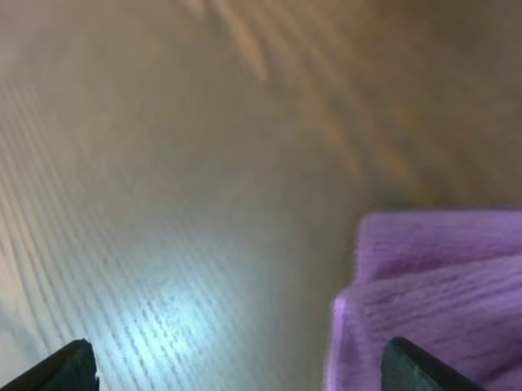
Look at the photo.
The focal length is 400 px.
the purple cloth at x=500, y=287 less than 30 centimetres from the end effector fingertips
Yes
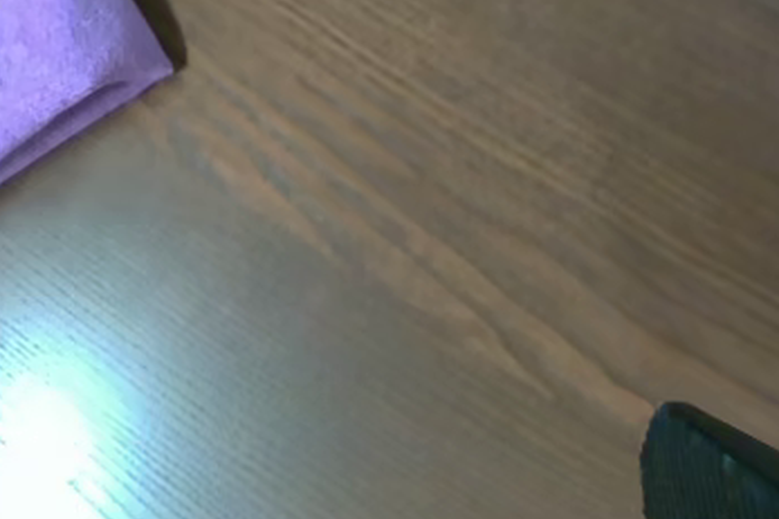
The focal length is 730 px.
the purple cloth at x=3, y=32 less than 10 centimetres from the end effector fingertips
No
